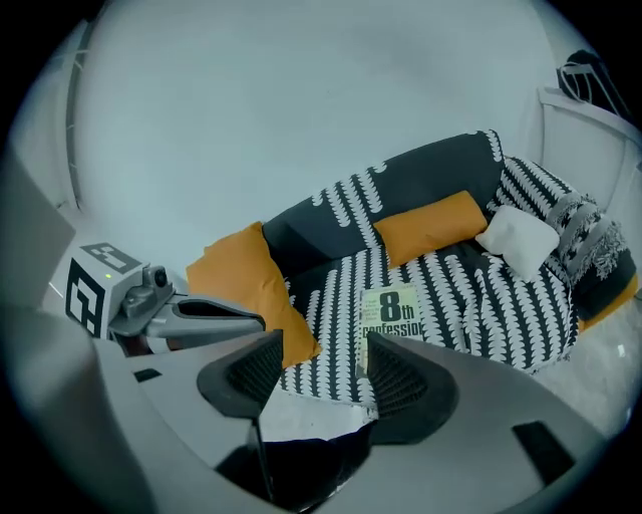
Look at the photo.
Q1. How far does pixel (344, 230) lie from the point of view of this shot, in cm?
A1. about 61.4 cm

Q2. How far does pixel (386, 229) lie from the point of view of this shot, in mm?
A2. about 510 mm

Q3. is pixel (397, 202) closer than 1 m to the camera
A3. yes

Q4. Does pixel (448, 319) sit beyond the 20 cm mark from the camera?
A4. yes

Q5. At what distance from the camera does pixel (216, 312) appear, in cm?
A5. about 13.1 cm

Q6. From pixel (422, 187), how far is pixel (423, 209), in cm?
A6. about 8.7 cm

